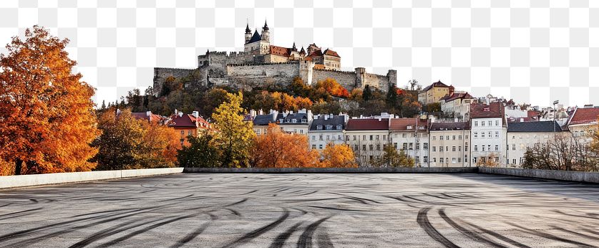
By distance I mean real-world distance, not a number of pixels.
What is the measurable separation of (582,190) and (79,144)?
28.5m

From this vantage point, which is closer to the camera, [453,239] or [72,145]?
[453,239]

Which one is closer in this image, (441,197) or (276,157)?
(441,197)

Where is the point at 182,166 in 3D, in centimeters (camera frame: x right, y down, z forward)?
(-1201, 439, 6129)

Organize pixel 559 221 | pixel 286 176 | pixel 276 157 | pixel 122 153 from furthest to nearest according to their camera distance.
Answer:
1. pixel 276 157
2. pixel 122 153
3. pixel 286 176
4. pixel 559 221

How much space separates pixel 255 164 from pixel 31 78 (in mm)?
41530

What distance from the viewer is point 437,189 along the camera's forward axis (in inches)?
969

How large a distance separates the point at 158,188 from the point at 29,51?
1501cm

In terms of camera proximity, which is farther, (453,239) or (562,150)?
(562,150)

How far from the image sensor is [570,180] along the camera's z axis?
3134cm

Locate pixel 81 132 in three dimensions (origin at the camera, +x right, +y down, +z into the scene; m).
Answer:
(-13.47, 0.51, 36.87)

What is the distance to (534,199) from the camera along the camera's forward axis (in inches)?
740

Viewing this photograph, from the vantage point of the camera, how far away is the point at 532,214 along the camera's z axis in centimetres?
1406

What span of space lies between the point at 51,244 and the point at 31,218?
15.0 ft

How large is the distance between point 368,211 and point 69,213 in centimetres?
754

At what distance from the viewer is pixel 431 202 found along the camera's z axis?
17.8 metres

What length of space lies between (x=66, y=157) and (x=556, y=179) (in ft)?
95.8

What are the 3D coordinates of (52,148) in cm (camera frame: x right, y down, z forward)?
(-1475, 147, 3576)

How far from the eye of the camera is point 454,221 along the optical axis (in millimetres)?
12699

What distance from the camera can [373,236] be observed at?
10679mm

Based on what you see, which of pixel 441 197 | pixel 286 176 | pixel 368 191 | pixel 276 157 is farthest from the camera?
pixel 276 157

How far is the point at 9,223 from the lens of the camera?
12.7 m

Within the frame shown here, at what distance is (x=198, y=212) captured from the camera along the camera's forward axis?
14956mm
